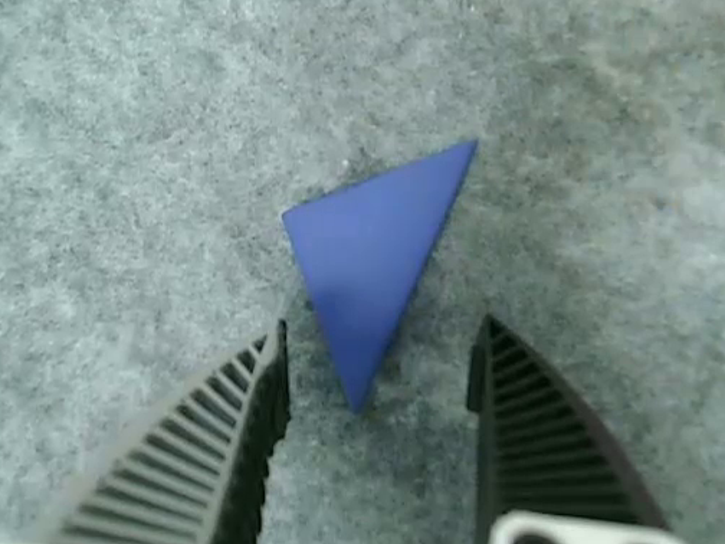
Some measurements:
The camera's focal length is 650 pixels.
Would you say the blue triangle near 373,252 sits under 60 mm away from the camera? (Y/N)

N

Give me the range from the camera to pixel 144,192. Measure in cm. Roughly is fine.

13

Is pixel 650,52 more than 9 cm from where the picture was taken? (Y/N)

Y

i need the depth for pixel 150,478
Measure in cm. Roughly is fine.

9

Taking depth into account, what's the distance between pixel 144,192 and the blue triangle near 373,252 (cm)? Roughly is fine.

5

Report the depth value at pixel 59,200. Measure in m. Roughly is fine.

0.13

